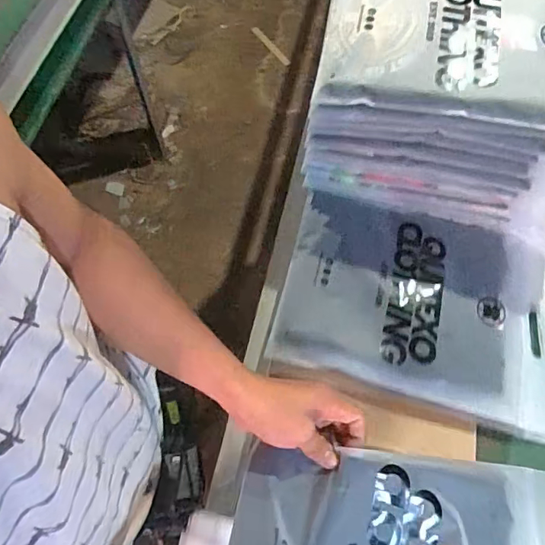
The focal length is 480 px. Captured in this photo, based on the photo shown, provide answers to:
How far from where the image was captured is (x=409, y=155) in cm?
58.2

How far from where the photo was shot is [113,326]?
46.7 cm

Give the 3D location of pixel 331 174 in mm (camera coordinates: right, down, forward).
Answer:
(81, -136, 646)

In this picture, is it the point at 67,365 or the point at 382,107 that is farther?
the point at 382,107

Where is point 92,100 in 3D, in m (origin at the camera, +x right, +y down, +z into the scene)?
(-0.618, -0.596, 1.619)

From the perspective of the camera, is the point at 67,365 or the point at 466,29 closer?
the point at 67,365

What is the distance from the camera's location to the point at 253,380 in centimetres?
47.4

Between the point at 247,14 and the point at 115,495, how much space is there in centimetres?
200.0

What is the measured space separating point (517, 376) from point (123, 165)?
57.77 inches

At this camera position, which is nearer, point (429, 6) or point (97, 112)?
point (429, 6)

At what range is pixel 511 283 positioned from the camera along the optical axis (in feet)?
2.087

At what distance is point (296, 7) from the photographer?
2.000 metres

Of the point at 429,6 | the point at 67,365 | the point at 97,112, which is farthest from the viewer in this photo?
the point at 97,112

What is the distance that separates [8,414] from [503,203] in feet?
1.895

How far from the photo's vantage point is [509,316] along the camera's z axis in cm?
61.2

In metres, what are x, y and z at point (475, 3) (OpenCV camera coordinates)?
(0.249, -0.329, 0.545)

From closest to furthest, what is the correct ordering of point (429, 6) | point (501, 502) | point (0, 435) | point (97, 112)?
point (0, 435) → point (501, 502) → point (429, 6) → point (97, 112)

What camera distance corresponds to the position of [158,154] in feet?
5.485

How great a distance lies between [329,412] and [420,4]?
0.482 m

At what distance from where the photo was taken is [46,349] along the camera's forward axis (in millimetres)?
301

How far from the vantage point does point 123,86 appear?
161.8cm

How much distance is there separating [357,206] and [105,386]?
1.346ft

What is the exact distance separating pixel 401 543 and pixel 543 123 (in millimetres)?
447
